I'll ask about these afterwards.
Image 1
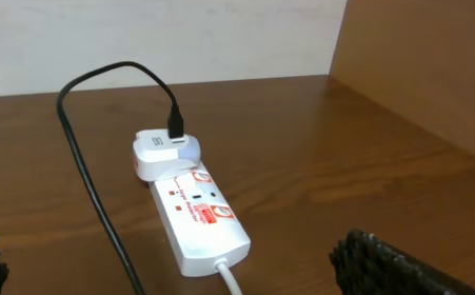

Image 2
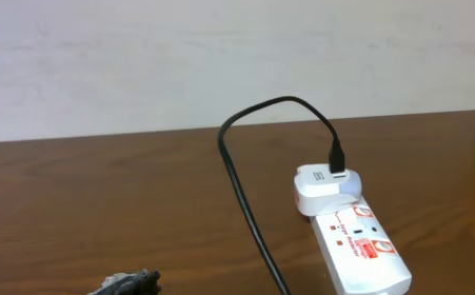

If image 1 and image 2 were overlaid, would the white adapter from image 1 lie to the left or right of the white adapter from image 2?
left
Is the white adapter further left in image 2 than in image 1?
no
